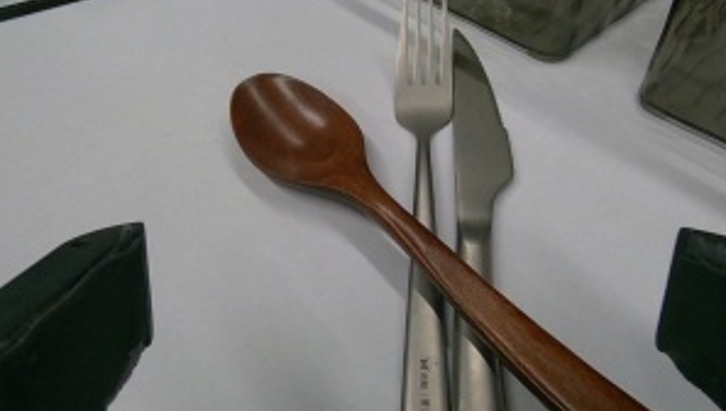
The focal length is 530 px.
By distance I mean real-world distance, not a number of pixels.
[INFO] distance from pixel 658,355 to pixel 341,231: 3.9 inches
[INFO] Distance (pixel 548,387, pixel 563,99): 5.0 inches
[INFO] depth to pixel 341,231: 7.1 inches
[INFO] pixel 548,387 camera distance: 5.0 inches
